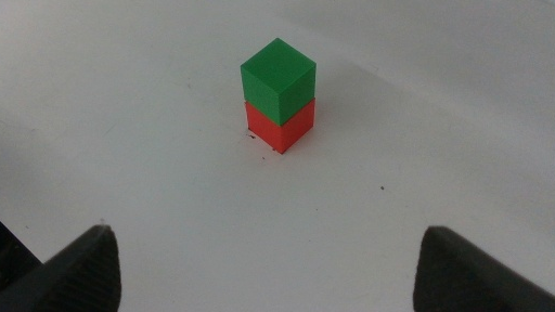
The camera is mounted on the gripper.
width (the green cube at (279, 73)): 68 millimetres
